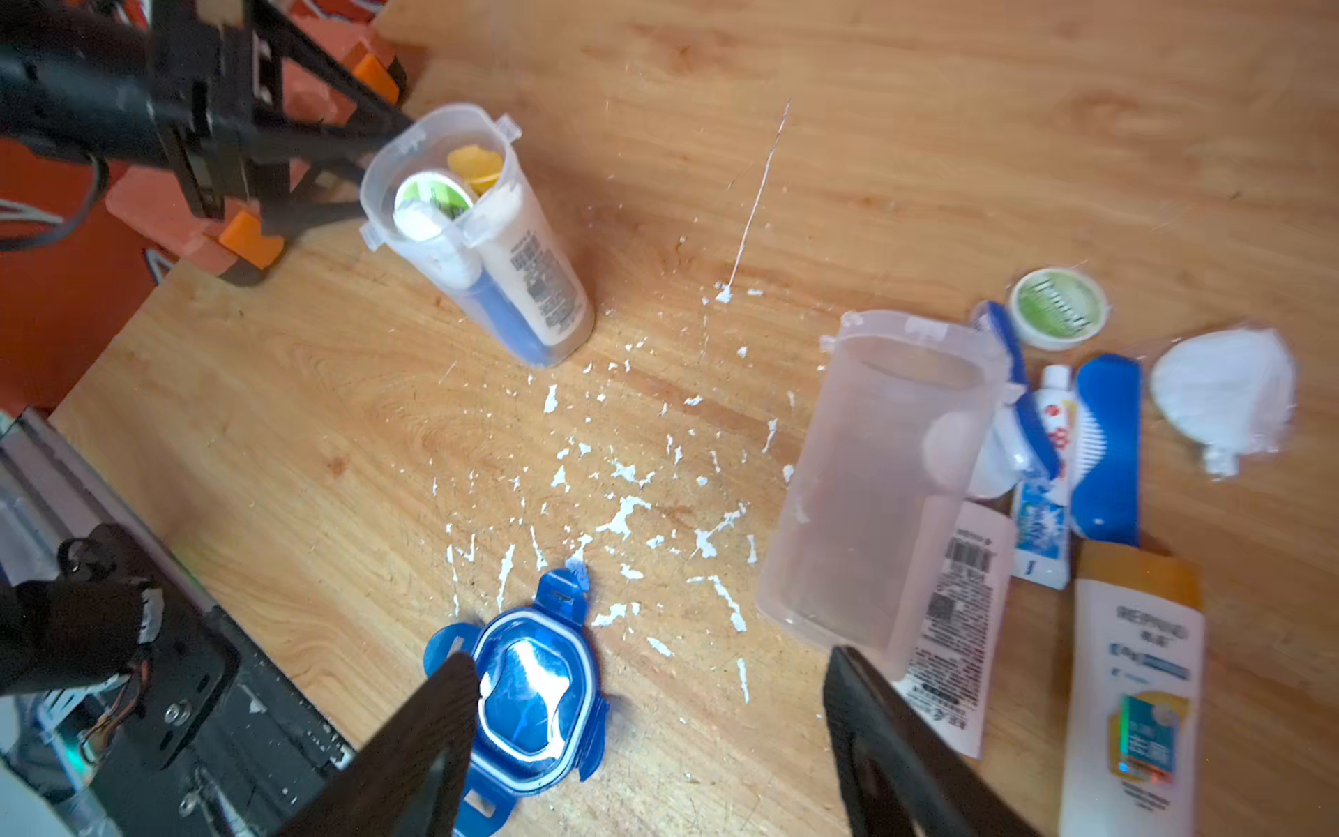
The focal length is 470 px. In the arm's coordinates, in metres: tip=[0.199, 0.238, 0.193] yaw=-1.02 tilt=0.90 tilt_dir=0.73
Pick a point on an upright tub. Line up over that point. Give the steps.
Upright tub: at (369, 189)
Going straight down, the gripper lands at: (730, 650)
Gap right in the image ≈ -0.154 m
Gap up in the image ≈ 0.194 m
Image right, in the arm's axes = (cos(yaw), sin(yaw)) = (cos(-1.02), sin(-1.02)) = (0.523, -0.852)
Image up, in the arm's axes = (-sin(yaw), cos(yaw)) = (0.852, 0.523)
Move = gap right * image right + gap up * image up = -0.154 * (0.523, -0.852) + 0.194 * (0.852, 0.523) = (0.085, 0.233) m
Target = tip + move = (0.199, 0.238) + (0.085, 0.233) = (0.284, 0.471) m
Length of the move = sqrt(0.085^2 + 0.233^2) = 0.248 m
Lined up to begin with (within 0.02 m)? 0.248 >= 0.02, so no
